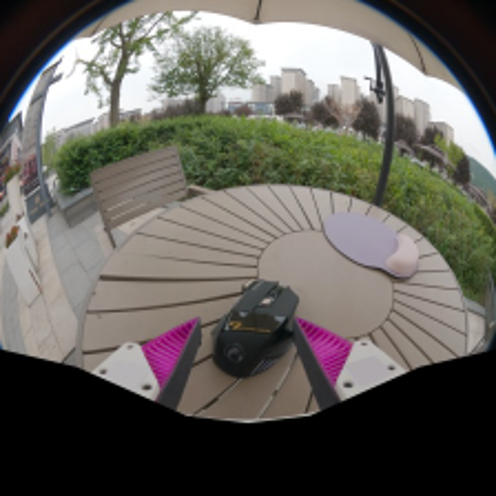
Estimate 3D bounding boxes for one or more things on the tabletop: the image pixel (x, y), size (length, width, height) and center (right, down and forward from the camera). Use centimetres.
1. black computer mouse: [257, 331], [11.6, 7.2, 4.6], [1.3, 8.5, 19.3] cm

